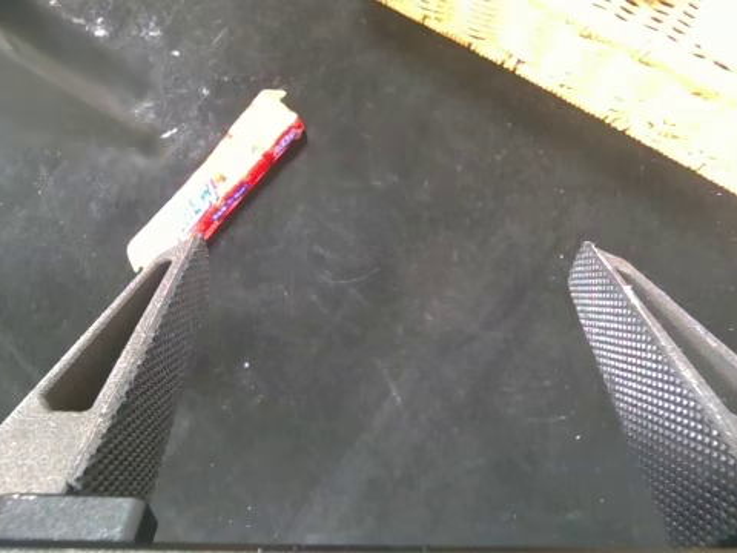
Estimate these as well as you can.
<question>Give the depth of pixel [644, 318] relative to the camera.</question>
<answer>Approx. 10 cm</answer>
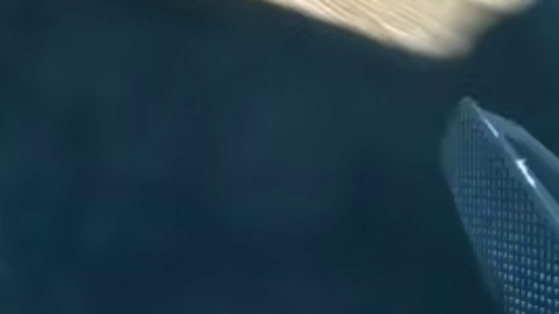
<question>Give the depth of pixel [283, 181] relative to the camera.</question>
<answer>Approx. 37 cm</answer>
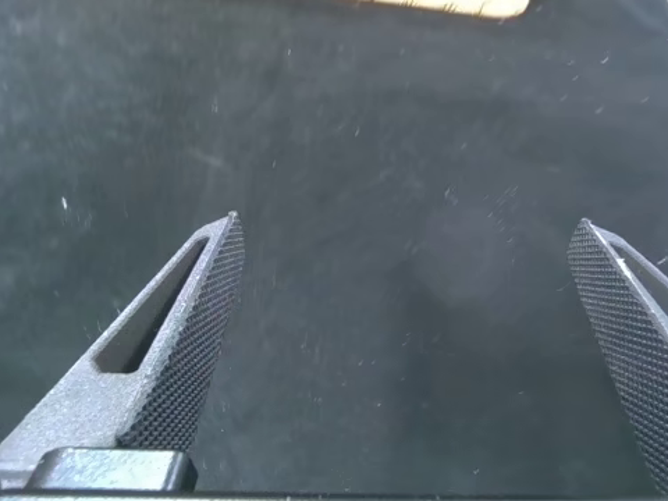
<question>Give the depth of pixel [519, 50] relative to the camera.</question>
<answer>Approx. 34 cm</answer>
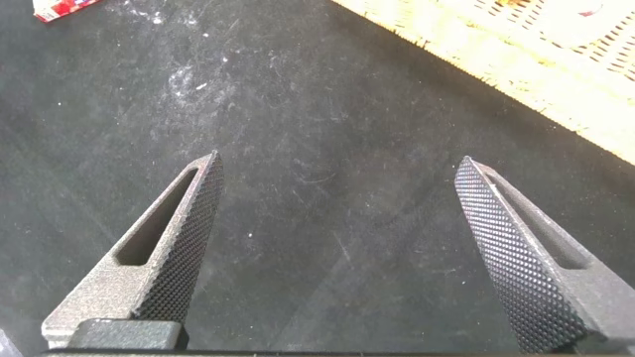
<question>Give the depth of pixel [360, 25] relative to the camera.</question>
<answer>Approx. 30 cm</answer>
